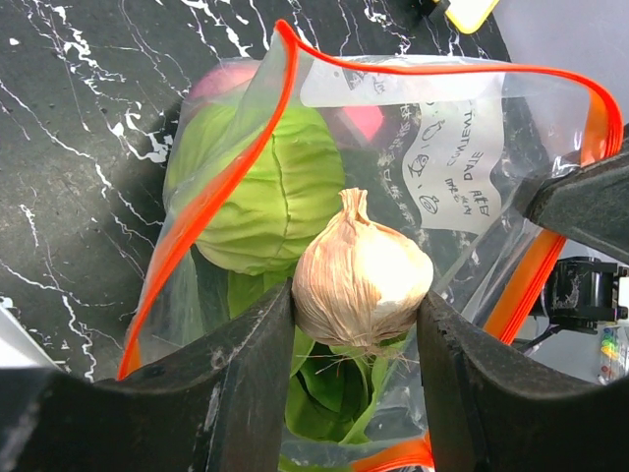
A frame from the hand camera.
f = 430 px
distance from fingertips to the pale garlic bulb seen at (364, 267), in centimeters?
2.7 centimeters
